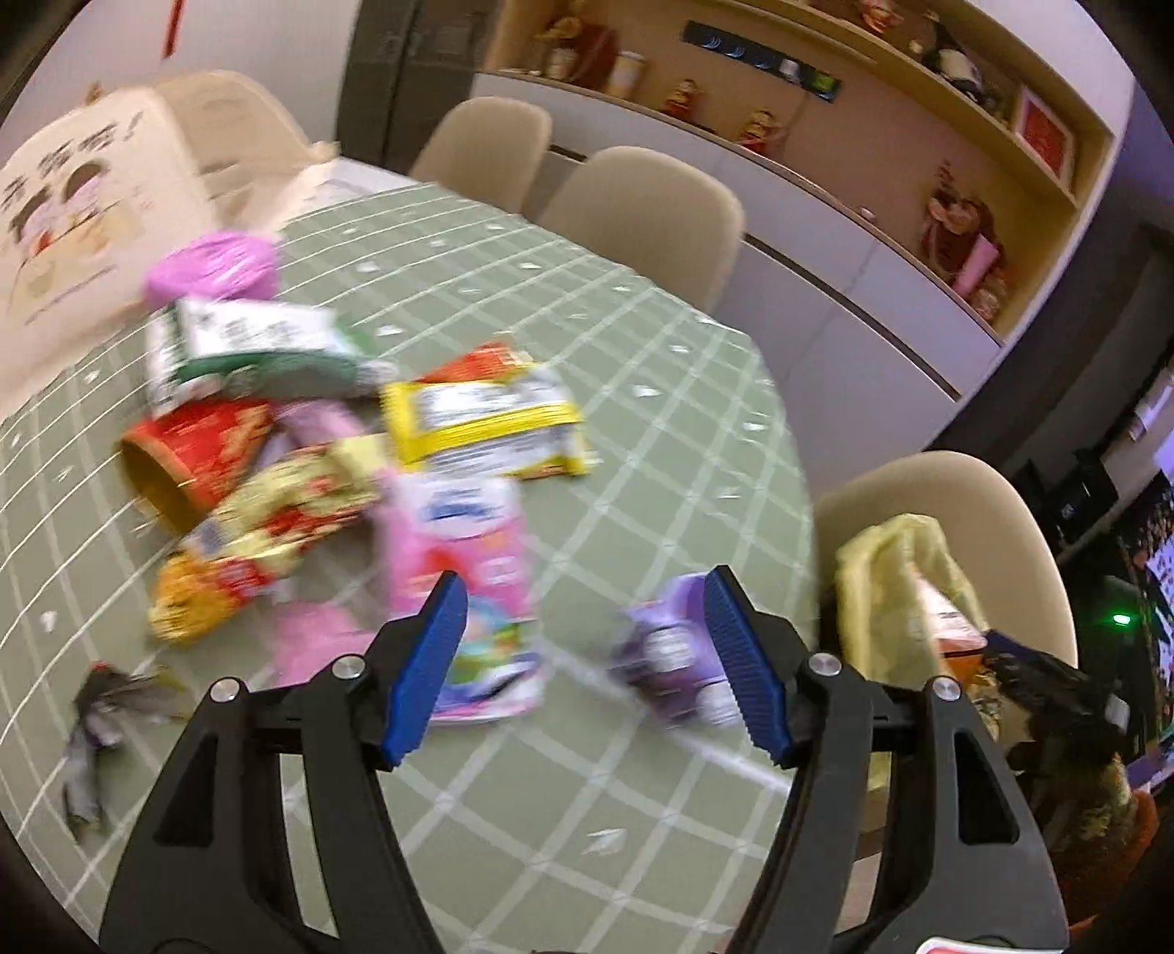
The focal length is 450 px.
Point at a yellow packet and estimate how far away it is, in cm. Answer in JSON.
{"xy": [519, 425], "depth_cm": 25.1}
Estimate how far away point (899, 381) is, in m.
0.913
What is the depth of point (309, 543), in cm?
17.0
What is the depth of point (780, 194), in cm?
84.4
